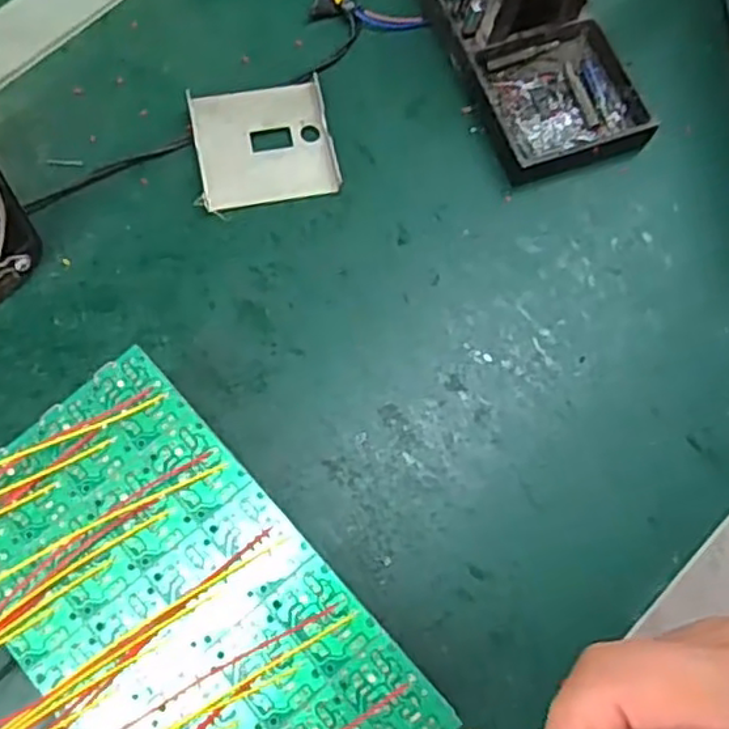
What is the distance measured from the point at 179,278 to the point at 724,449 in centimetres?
26.3

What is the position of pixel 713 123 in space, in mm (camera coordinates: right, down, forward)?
(183, -127, 434)

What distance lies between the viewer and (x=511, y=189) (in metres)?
0.406

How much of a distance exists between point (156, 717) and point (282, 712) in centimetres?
4.3

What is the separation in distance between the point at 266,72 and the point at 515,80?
131 millimetres

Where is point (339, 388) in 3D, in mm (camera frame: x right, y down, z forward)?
(-12, 11, 359)

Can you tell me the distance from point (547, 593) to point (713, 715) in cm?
16.0

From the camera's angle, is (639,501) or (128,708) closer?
(128,708)

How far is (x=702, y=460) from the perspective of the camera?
0.362 metres

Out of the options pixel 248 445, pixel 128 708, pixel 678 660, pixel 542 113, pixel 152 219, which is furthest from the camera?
pixel 542 113

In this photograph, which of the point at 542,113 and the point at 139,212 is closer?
the point at 139,212

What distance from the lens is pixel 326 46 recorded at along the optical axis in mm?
425

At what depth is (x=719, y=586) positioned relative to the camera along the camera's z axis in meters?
1.104

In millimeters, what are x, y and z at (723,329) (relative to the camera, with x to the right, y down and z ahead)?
(170, -16, 391)

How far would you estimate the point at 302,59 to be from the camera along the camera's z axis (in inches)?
16.53

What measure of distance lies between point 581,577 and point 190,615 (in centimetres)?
17.0

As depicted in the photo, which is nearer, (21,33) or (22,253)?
(22,253)

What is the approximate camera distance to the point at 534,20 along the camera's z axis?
1.354 feet

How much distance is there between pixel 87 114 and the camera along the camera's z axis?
39.7cm

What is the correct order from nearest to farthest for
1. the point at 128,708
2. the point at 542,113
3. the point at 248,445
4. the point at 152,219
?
the point at 128,708, the point at 248,445, the point at 152,219, the point at 542,113

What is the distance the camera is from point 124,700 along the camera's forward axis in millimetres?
254

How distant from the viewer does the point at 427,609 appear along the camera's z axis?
328mm

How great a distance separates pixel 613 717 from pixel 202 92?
35.0 cm
